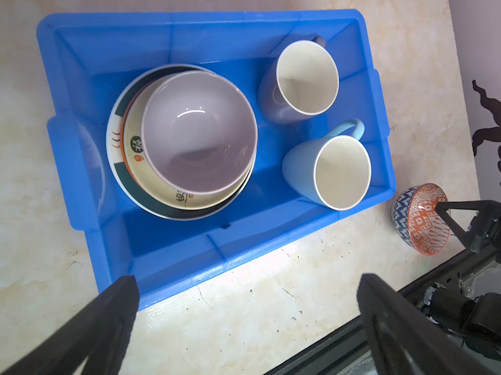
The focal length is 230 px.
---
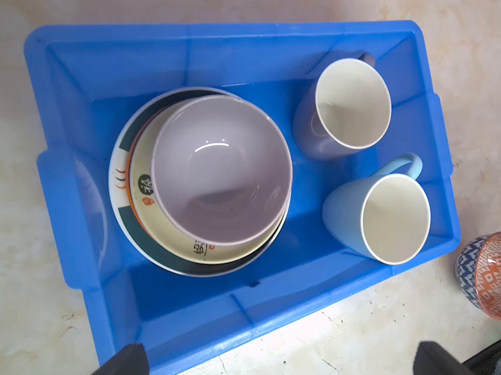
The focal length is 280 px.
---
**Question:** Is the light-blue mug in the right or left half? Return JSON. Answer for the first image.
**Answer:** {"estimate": "right"}

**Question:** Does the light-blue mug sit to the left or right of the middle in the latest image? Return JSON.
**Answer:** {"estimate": "right"}

